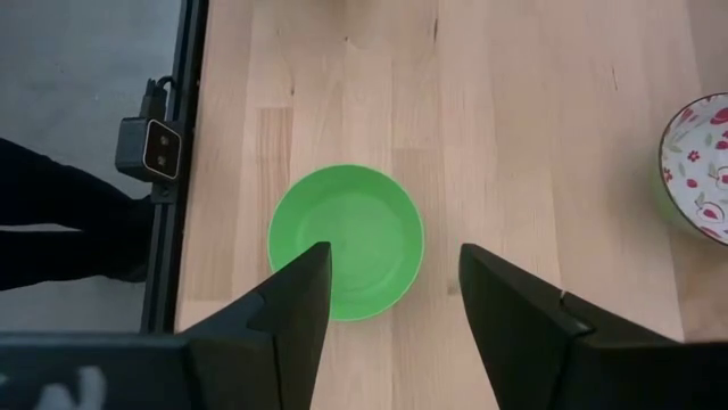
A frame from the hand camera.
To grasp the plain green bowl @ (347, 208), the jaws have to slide left.
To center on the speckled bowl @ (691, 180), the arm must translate right.
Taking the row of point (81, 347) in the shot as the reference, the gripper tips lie above it.
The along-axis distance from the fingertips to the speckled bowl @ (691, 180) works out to 20.5 centimetres.
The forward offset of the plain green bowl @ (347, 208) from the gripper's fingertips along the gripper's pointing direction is 21.1 centimetres.
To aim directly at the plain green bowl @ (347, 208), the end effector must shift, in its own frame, down.
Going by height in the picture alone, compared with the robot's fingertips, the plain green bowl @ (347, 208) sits higher.
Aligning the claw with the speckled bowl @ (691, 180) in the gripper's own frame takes 27.0 centimetres to the right and 3.4 centimetres down.
